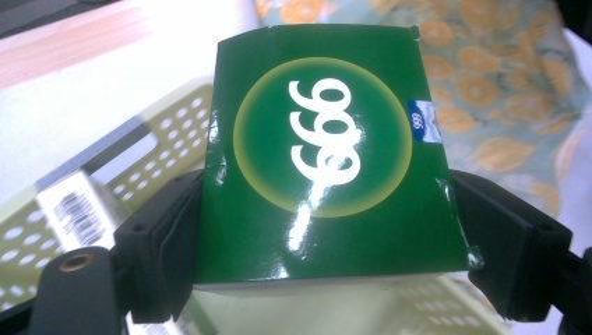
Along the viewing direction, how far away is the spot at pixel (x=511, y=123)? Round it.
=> 35 centimeters
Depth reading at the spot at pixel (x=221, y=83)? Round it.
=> 9 centimeters
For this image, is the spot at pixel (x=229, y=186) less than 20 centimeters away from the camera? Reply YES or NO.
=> YES
